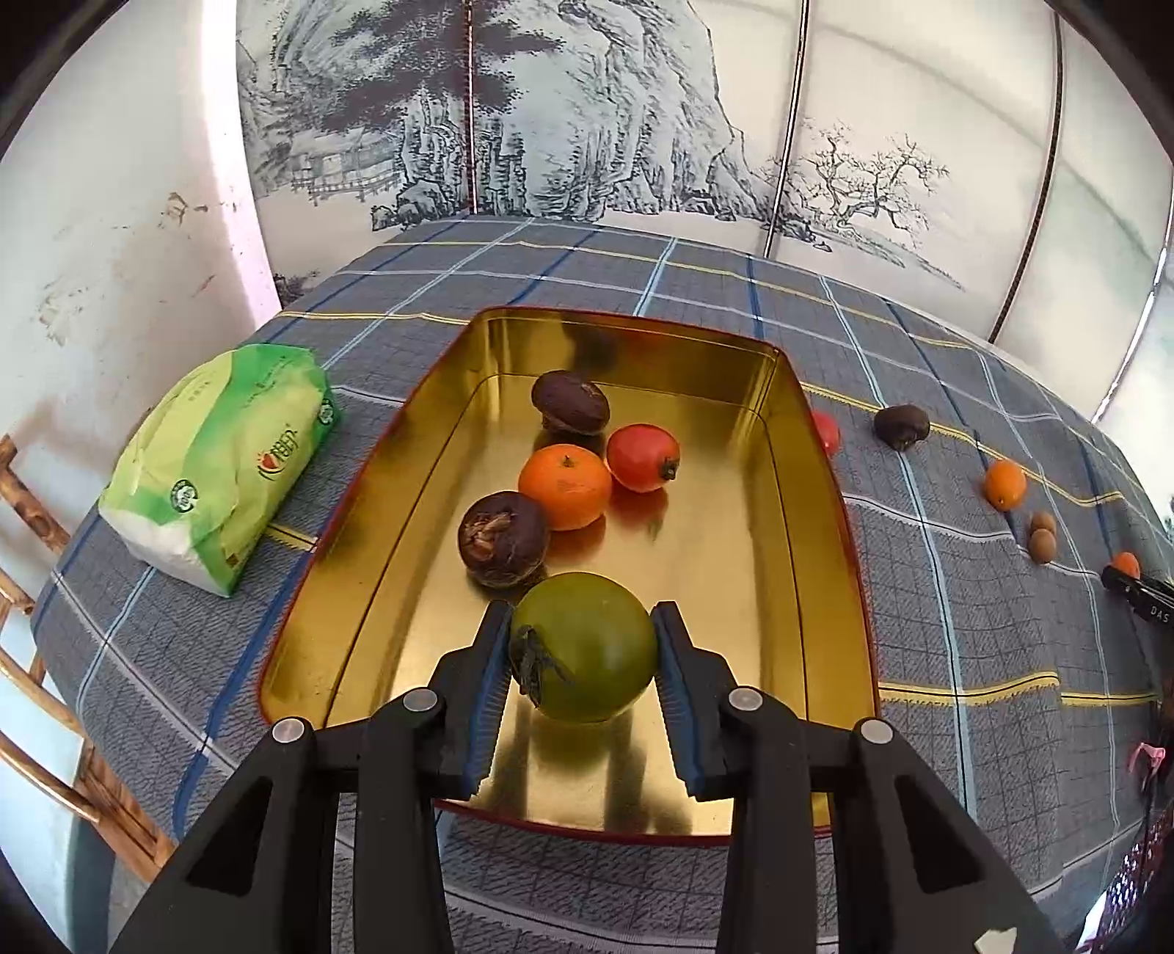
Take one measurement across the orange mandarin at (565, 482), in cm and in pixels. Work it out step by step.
True size: about 3.8 cm
Endpoints: (538, 449), (597, 520)
Apparent size = sqrt((597 - 538)^2 + (520 - 449)^2) = 92 px
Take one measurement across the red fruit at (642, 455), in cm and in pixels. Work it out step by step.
True size: about 3.1 cm
Endpoints: (642, 423), (642, 493)
Apparent size = 493 - 423 = 70 px
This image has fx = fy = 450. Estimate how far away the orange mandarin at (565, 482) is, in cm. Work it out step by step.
Distance = focal length * true size / apparent size = 450 * 3.8 / 92 = 18.6 cm
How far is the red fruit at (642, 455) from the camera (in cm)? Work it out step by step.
Distance = focal length * true size / apparent size = 450 * 3.1 / 70 = 19.9 cm
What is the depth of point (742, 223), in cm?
59.6
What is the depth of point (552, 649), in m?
0.091
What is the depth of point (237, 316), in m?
0.722
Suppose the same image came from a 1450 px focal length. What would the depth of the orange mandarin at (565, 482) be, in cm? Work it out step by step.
Distance = focal length * true size / apparent size = 1450 * 3.8 / 92 = 59.9 cm
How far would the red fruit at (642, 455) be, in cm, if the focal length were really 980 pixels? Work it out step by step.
Distance = focal length * true size / apparent size = 980 * 3.1 / 70 = 43.4 cm
